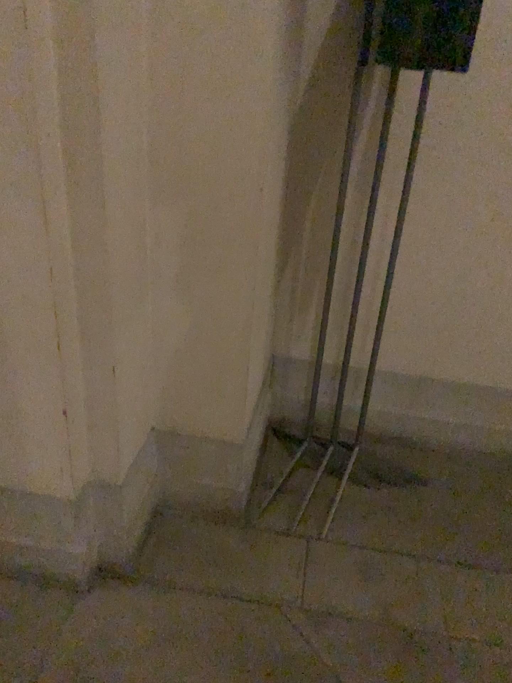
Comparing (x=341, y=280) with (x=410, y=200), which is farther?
(x=341, y=280)

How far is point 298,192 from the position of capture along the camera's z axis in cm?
198

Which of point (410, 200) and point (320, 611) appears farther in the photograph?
point (410, 200)

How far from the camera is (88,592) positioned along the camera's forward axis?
5.41ft

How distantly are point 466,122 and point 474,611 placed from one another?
150cm

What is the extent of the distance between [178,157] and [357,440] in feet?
4.09

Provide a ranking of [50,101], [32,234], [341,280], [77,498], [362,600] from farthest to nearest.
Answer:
[341,280] → [362,600] → [77,498] → [32,234] → [50,101]

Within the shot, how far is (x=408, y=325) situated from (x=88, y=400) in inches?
49.5

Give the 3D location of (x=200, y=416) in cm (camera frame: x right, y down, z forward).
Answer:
(-17, 25, 175)

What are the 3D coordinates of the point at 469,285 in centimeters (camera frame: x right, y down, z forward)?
(77, -17, 203)

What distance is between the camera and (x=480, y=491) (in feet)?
7.13

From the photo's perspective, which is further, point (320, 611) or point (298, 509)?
point (298, 509)

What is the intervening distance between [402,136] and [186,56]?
846 mm

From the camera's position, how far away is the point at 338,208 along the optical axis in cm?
197

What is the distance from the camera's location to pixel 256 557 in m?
1.81

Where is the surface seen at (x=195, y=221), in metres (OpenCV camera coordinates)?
(-0.16, -0.29, 1.47)

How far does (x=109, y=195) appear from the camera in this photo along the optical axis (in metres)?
1.34

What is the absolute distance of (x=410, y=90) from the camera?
1.81 meters

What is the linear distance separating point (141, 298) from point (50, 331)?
320 millimetres

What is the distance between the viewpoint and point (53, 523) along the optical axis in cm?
157

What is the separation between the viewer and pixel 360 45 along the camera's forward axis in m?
1.70

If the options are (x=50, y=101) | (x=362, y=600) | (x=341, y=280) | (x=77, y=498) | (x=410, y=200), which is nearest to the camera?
(x=50, y=101)

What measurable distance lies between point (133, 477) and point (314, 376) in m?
0.79
